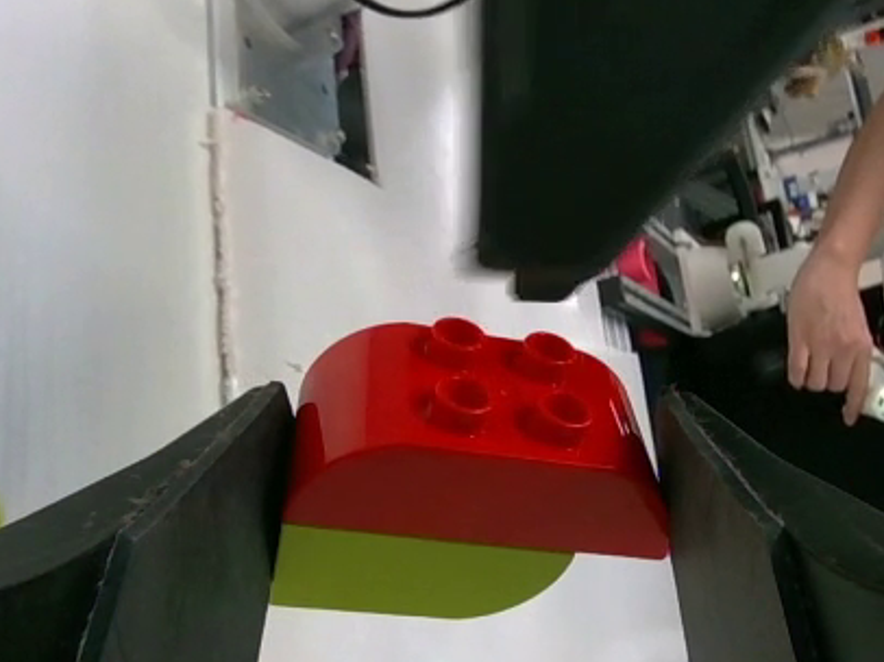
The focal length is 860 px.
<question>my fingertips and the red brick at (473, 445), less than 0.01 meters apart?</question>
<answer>no</answer>
